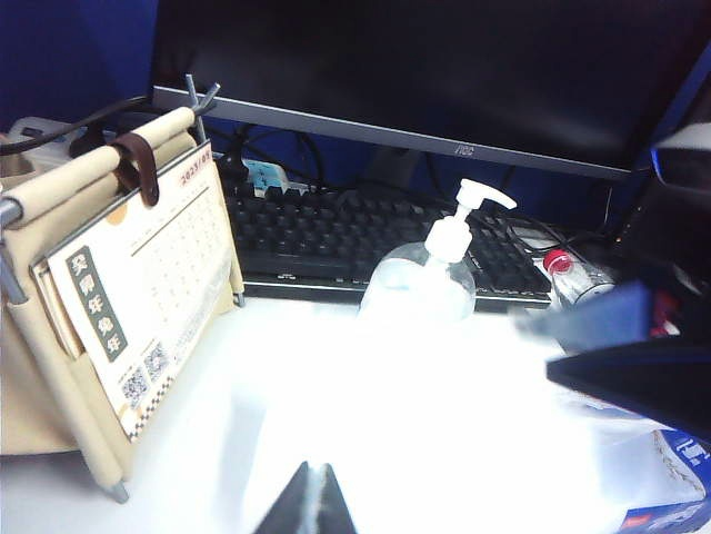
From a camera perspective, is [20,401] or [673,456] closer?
[20,401]

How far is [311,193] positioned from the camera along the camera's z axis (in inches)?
21.15

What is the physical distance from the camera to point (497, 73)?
502mm

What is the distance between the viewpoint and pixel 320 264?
45.2cm

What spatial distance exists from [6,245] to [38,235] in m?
0.015

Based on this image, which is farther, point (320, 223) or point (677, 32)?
point (677, 32)

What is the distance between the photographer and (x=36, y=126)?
50.2cm

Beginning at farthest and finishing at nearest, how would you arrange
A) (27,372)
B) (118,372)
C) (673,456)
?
(673,456) → (118,372) → (27,372)

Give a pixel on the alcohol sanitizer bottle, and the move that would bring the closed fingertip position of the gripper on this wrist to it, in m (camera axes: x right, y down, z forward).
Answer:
(423, 292), offset (0.053, -0.020, 0.277)

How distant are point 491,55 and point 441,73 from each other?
2.21 inches

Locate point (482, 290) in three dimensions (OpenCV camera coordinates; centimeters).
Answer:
(12.3, 2.4, 52.6)

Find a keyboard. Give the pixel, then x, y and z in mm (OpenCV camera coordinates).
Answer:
(367, 239), at (2, -29, 508)

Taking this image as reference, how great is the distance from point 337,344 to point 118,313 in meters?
0.200

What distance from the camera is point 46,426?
238 mm

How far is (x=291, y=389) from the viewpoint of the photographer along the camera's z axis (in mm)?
370

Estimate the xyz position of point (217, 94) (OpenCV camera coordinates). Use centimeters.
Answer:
(-11.5, -13.5, 39.2)

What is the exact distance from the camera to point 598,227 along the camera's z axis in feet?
2.947

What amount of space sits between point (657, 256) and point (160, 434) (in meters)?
0.703

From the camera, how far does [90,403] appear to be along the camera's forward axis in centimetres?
24.5
